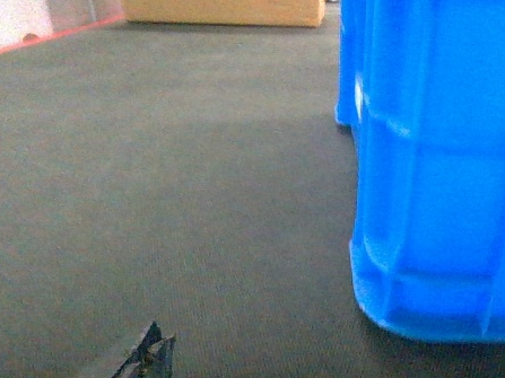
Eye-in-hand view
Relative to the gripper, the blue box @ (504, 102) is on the right.
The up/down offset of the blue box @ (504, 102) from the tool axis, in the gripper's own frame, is 3.5cm up.
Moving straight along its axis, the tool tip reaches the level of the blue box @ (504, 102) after 6.9cm.
